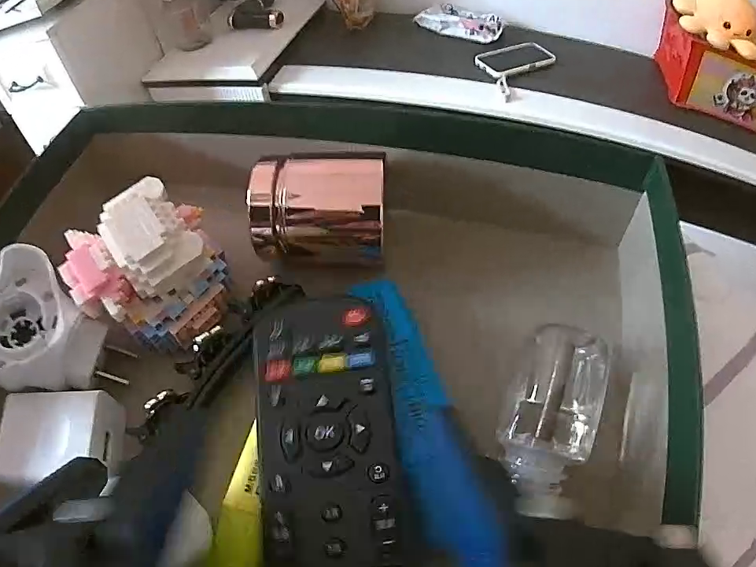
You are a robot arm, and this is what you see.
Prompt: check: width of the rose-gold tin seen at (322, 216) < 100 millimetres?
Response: yes

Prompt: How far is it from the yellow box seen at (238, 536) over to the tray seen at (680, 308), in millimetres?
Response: 150 millimetres

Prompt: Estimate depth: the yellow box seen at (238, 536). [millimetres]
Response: 132 millimetres

